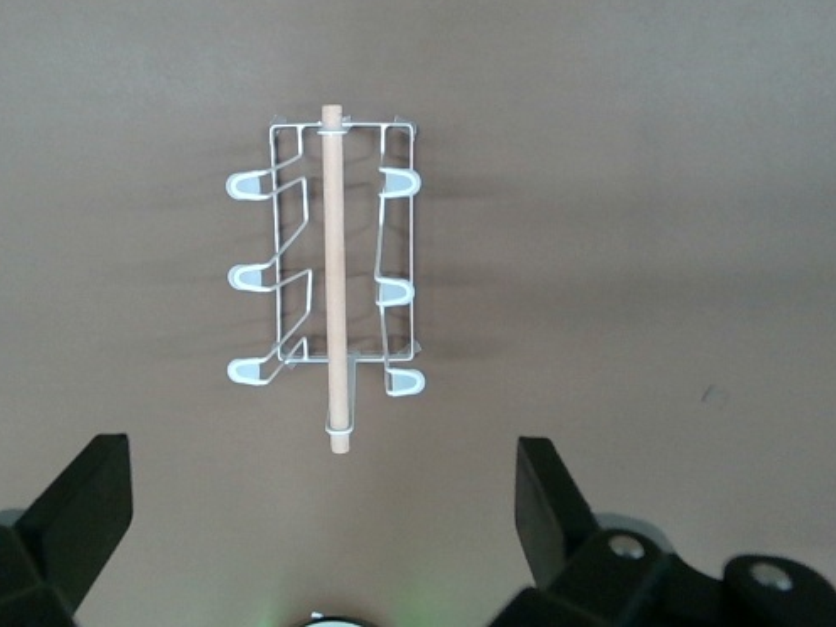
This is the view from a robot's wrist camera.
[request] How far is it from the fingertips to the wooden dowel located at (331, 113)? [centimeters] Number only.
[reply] 30.6
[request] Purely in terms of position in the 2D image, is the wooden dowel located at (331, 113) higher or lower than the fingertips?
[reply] higher
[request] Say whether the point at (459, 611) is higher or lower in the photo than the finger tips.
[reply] lower
